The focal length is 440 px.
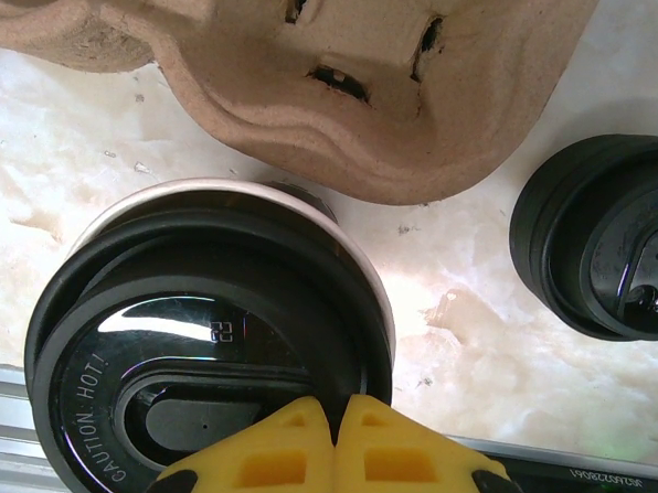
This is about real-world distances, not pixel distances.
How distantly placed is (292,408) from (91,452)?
0.059 metres

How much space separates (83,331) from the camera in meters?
0.093

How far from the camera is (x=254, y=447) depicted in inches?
2.78

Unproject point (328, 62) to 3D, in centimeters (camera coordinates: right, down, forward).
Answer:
(0.0, -6.2, 14.8)

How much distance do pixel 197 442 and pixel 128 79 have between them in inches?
6.51

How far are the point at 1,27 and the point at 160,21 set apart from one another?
3.9cm

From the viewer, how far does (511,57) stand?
0.111 meters

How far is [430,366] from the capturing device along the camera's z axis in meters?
0.233

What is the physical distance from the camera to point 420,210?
0.210 m

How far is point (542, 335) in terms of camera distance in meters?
0.227

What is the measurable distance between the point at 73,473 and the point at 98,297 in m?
0.051

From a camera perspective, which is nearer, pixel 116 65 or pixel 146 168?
pixel 116 65

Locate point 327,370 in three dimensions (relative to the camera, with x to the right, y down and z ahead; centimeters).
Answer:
(0.0, 2.6, 8.9)

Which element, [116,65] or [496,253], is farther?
[496,253]

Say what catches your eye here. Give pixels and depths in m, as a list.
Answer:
- takeout coffee (201, 320): 0.093 m
- brown pulp carrier (346, 98): 0.139 m

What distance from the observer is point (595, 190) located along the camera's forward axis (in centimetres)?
16.9

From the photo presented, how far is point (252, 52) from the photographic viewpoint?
0.139 metres

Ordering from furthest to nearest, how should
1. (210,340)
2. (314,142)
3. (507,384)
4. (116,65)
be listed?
(507,384), (116,65), (314,142), (210,340)
